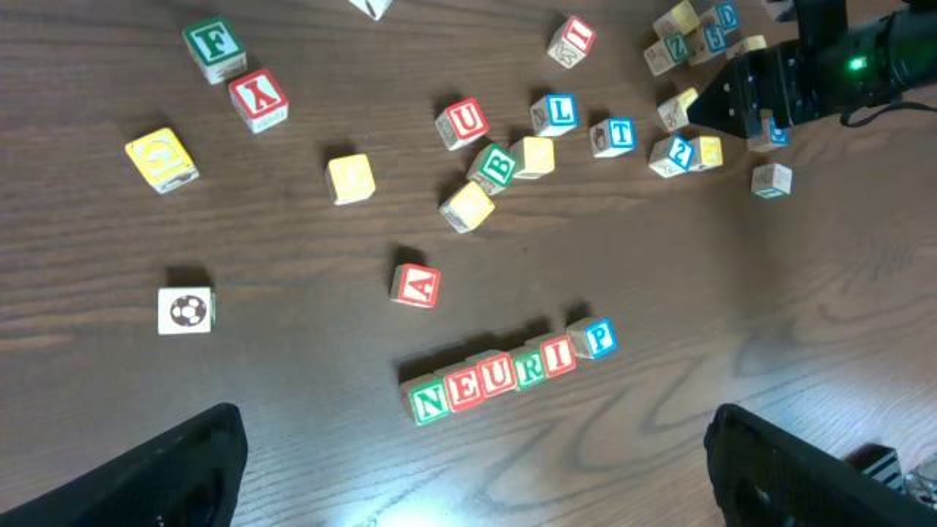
If a sideways scanning beam hits the yellow cube at [349, 177] after the blue-faced cube at [554, 114], is it travelling toward the left or right? left
A bar sliding in from the left side of the image would reach which one last, the blue-faced cube at [554, 114] or the yellow cube at [349, 177]? the blue-faced cube
